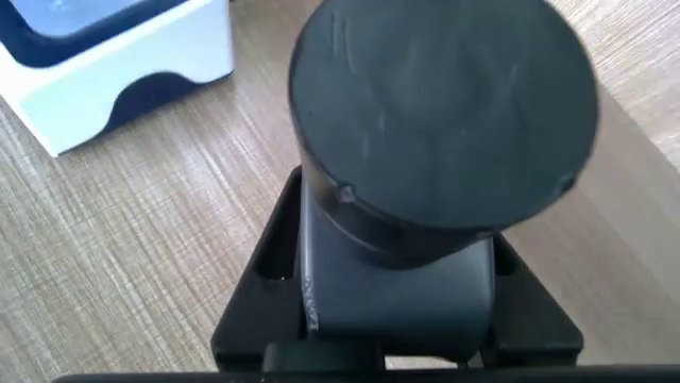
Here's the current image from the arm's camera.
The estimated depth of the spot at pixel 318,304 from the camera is 2.7 inches.
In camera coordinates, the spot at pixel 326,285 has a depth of 2.7 inches.
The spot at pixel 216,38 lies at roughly 7.0 inches from the camera.
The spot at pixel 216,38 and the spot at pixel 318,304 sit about 6.3 inches from each other.
